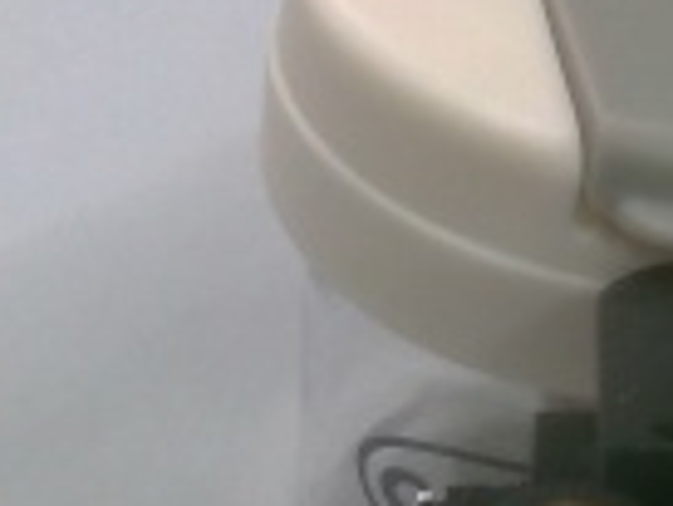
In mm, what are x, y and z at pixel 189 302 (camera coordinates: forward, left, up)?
(244, 30, -11)

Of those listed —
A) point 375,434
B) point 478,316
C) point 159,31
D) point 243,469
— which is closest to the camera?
point 478,316

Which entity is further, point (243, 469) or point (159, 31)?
point (159, 31)

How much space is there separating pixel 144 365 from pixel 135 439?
1.8 cm

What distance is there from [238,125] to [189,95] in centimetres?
1.8

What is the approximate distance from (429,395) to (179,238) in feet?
0.45

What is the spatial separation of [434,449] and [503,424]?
0.050ft

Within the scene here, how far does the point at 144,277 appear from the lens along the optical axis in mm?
249

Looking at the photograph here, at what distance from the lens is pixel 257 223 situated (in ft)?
0.87

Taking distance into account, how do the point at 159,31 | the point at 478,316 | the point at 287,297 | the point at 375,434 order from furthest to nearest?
the point at 159,31
the point at 287,297
the point at 375,434
the point at 478,316

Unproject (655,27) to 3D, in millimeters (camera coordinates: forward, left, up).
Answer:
(95, -29, 21)

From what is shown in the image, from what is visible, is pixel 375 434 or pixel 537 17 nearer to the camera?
pixel 537 17

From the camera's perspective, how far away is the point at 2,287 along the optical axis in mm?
245

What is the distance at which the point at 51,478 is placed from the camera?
0.21m

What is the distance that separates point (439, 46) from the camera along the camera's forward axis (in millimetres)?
95

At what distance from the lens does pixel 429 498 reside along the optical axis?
0.473 ft

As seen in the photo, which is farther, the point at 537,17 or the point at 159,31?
the point at 159,31

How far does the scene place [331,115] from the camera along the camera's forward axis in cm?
11.7

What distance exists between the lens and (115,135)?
285 mm

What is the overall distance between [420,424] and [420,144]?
0.157ft

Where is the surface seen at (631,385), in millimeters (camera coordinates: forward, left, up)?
(79, -22, -10)

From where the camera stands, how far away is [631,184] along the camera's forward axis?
84 mm

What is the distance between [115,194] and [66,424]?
69 mm
